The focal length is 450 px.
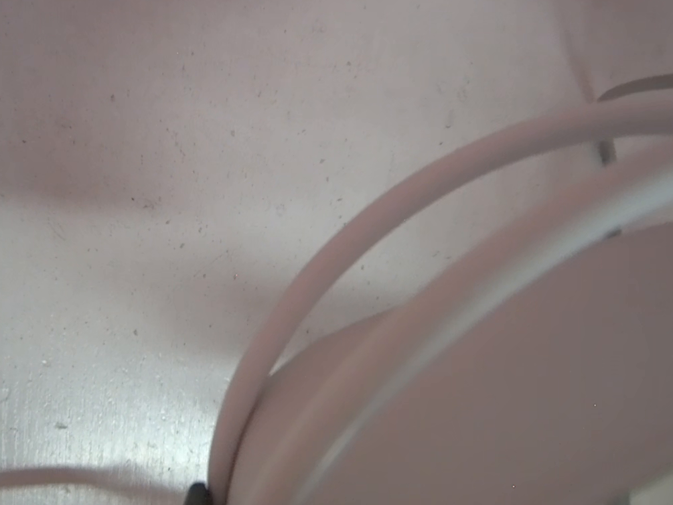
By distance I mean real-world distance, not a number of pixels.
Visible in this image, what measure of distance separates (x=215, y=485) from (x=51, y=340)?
8.4cm

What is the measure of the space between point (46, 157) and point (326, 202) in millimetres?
96

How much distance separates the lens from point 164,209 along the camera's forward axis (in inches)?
5.53

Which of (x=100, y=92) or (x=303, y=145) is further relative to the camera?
(x=303, y=145)

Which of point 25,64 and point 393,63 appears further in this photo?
point 393,63

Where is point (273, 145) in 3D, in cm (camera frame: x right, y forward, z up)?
(-2.2, 15.4, 3.4)

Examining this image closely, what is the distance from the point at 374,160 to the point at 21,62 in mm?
121

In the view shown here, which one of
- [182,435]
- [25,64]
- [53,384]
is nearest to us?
[25,64]

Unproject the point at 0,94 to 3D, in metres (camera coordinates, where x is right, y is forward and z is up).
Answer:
(-0.097, 0.111, 0.044)

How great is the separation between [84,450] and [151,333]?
4.7 cm

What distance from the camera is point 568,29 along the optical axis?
0.201 meters

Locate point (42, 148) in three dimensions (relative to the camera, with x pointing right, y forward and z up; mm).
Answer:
(-88, 119, 30)

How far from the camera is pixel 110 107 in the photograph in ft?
0.416

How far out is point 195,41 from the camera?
0.444 feet

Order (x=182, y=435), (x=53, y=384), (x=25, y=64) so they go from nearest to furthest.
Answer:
1. (x=25, y=64)
2. (x=53, y=384)
3. (x=182, y=435)

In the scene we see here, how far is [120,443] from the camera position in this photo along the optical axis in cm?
14.9

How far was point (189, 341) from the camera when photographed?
15.3 centimetres

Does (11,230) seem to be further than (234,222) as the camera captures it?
No

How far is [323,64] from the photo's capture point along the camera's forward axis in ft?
0.515

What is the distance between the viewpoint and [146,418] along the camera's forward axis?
15.1 centimetres

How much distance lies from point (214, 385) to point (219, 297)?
3.2 centimetres

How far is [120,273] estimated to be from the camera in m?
0.137

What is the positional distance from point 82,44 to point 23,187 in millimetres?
44
